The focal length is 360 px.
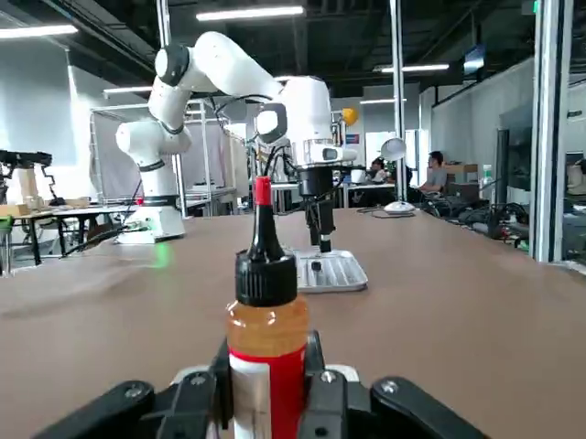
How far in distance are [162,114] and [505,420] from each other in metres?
1.143

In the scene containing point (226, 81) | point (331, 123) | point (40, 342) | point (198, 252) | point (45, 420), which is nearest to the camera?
point (45, 420)

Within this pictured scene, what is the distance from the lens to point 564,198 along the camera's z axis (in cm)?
64.7

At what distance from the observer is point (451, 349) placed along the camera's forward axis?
0.390 m

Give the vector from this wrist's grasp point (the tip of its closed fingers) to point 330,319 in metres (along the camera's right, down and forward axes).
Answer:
(0.058, 0.081, 0.332)

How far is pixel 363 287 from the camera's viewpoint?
60.4 centimetres

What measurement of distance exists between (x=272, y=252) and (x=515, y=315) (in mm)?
476

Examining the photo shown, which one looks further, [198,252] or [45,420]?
[198,252]

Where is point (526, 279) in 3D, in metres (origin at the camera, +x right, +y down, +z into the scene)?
(0.400, 0.100, 0.604)

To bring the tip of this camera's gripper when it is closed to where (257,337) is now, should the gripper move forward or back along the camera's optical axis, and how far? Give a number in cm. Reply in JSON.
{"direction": "back", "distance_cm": 4.2}

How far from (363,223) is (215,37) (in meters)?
0.797

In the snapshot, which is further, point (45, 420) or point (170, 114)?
point (170, 114)

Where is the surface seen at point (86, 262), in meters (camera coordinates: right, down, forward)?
(-0.549, 0.111, 0.931)

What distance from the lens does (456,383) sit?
1.077ft

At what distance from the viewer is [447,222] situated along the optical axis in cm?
125.2

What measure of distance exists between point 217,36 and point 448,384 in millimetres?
864

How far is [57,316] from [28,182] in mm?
3245

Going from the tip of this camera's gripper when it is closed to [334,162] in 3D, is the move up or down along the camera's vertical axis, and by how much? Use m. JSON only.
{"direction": "up", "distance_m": 0.171}

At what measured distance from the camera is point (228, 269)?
2.572 feet

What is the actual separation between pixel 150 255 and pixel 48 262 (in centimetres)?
26.6

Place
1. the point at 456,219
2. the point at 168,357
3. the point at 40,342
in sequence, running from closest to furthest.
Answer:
the point at 168,357
the point at 40,342
the point at 456,219

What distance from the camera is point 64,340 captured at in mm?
464

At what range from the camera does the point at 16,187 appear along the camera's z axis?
305.7cm

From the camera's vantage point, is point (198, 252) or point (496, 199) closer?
point (198, 252)

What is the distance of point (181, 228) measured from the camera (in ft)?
4.082

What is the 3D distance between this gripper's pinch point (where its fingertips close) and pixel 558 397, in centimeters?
29.2

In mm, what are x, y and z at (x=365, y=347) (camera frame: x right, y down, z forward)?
(82, 146, 405)
